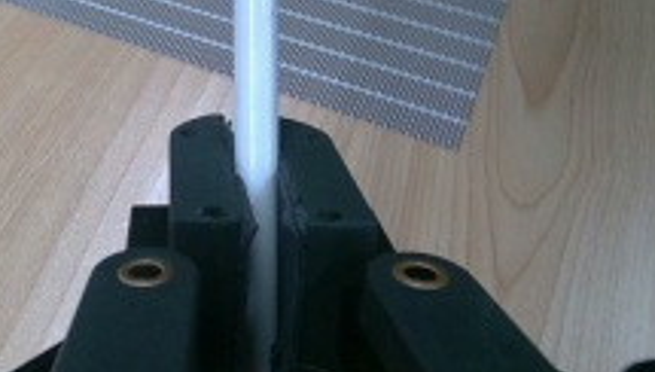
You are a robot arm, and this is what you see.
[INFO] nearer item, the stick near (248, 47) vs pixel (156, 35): stick near (248, 47)
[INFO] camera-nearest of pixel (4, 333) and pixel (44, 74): pixel (4, 333)
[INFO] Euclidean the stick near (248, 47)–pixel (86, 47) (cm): 17.2
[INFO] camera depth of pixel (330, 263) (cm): 8.4
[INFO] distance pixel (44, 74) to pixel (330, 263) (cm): 18.6
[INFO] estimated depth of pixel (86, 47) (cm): 23.7
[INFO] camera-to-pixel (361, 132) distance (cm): 22.9
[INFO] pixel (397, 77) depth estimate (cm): 24.3
